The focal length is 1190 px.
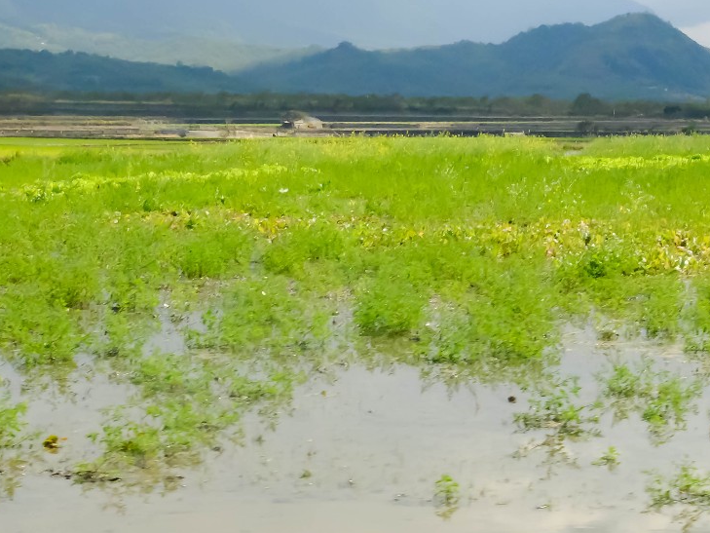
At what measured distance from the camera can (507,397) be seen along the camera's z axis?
1218 cm

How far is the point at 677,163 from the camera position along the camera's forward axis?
4013 cm

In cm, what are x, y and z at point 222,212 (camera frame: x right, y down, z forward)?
(-286, -124, 2733)

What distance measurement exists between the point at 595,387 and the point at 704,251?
27.1 ft

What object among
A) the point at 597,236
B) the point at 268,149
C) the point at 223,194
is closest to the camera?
the point at 597,236

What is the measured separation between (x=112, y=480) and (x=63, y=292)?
318 inches

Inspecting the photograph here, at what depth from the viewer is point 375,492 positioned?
9.64m

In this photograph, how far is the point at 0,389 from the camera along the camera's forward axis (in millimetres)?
13322

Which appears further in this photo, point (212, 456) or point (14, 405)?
point (14, 405)

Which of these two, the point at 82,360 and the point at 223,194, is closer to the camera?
the point at 82,360

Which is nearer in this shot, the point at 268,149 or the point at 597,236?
the point at 597,236

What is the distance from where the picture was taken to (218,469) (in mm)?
10310

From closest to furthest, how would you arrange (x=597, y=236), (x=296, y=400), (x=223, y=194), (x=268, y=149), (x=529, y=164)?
(x=296, y=400), (x=597, y=236), (x=223, y=194), (x=529, y=164), (x=268, y=149)

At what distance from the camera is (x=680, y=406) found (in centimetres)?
1131

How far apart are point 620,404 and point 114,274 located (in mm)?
9854

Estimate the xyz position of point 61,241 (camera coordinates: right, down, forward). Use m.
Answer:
(-5.19, -0.53, 22.70)

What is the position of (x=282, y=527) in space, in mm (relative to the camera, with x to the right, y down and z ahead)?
(-469, 1822, 8930)

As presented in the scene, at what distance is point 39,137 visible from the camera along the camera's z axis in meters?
78.7

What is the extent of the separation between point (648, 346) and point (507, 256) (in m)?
6.36

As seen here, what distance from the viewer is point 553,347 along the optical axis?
552 inches

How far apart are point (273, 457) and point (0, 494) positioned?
6.91 feet

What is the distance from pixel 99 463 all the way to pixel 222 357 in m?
3.81

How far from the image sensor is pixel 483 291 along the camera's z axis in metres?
17.2
